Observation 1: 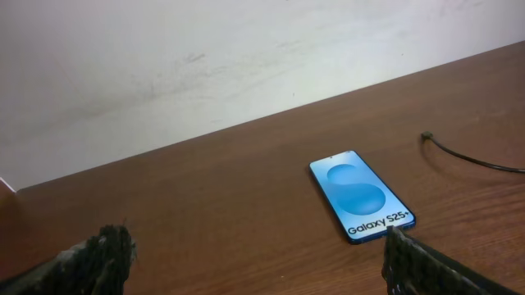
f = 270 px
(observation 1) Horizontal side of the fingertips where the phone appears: right
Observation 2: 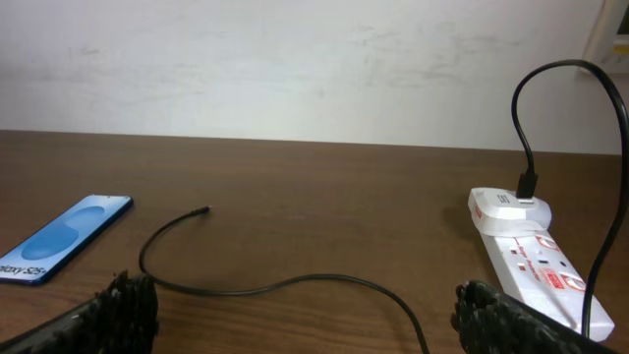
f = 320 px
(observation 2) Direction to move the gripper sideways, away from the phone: right.
